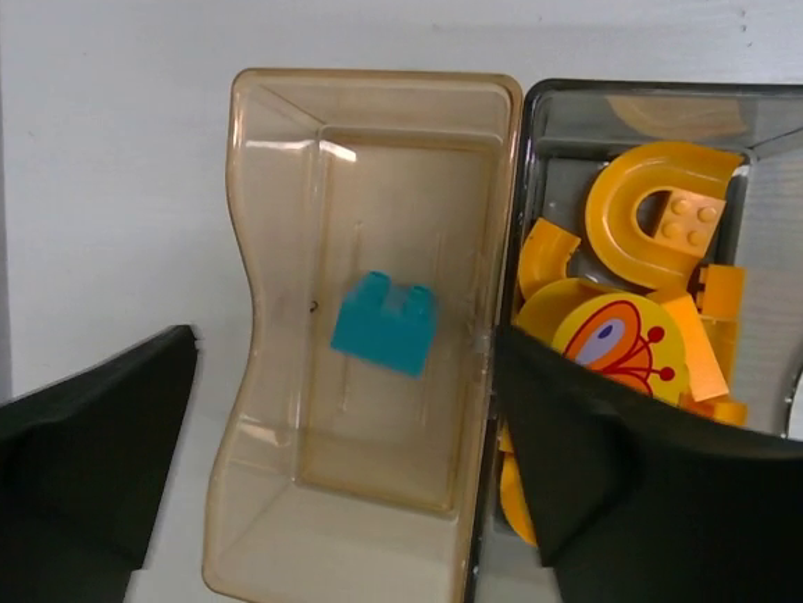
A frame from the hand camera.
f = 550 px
To swap the orange arch at <631, 206> and the single cyan brick at <384, 323>, which way should someone at the camera slide the orange arch at <631, 206>, right or left?
left
Looking from the camera, on which side of the orange arch at <631, 206> would you find the single cyan brick at <384, 323>, left or right?
left
